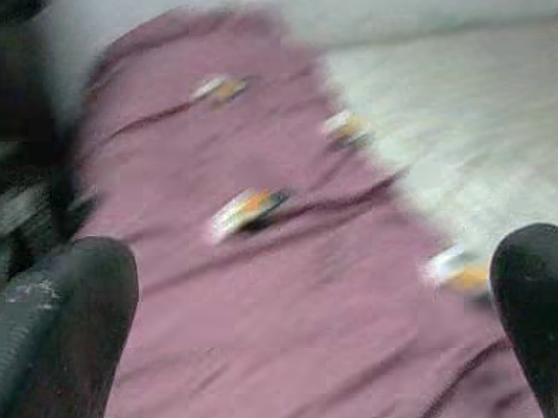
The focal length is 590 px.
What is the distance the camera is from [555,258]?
0.085 m

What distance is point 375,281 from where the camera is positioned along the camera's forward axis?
0.659 m

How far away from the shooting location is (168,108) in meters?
1.094

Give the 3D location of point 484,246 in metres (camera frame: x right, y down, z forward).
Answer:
(0.257, 0.048, 0.726)

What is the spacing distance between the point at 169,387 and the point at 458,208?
465 mm

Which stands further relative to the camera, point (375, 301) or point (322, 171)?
point (322, 171)

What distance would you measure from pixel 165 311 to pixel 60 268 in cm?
59.5

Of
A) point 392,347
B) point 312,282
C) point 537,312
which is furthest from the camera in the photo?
point 312,282

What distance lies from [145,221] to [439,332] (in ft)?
1.447

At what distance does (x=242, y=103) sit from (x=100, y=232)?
405 millimetres

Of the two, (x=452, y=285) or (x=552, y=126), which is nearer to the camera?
(x=452, y=285)

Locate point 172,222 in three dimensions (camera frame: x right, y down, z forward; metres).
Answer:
(-0.148, 0.019, 0.813)

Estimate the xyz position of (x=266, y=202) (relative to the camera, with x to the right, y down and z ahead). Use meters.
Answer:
(-0.017, -0.009, 0.811)

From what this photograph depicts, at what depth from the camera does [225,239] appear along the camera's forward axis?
761 mm

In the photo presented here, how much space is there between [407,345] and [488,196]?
345 millimetres

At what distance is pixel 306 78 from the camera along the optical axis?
3.864ft

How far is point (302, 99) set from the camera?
1091 millimetres

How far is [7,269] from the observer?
1.020 m

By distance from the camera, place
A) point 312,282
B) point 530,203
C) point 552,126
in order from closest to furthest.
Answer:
point 312,282 < point 530,203 < point 552,126

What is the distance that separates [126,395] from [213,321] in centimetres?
12.1

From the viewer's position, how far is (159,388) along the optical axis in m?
0.560

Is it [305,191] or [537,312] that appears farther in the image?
[305,191]

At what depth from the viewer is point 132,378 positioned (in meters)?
0.576
